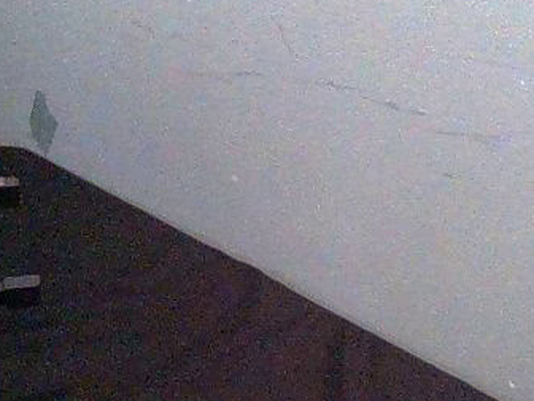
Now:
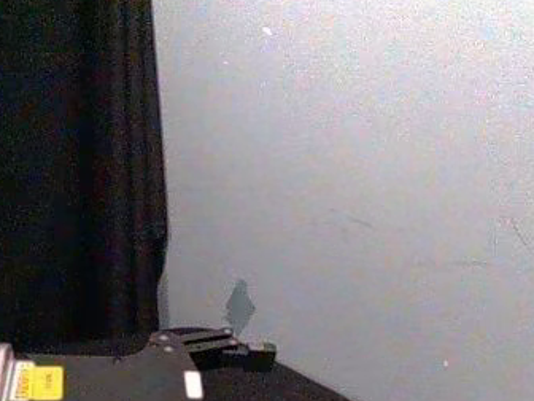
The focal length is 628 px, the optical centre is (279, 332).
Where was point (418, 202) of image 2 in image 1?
[195, 4]
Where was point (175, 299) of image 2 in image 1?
out of view
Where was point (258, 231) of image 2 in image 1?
[46, 34]
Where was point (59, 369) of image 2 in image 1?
out of view
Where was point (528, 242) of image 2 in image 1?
[294, 52]
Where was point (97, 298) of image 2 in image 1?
out of view
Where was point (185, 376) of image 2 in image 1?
out of view
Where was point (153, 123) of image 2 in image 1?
out of view
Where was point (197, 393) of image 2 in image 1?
out of view
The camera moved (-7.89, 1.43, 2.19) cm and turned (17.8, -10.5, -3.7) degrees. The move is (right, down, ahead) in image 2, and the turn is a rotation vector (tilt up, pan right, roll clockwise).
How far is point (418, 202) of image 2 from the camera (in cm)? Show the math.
Match in image 1: (195, 4)
Lens distortion: small
Without the rotation = (195, 4) rotated by (-17.8, 10.5, 3.7) degrees = (327, 224)
Shift in x = 327 − 418 = -91 px
Pixels from centre = 327 − 279 = 48 px
Depth = (focal length × move right − pixels from centre × move ahead) / shift = (628 × (-7.89) − 48 × 2.19) / (-91) = (-4954.92 − 105.12) / (-91) = -5060.04 / (-91) = 55.6 cm
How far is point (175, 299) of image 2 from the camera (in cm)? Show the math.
Match in image 1: out of view, so can't triangulate
Depth by eye ≈ 96.3 cm
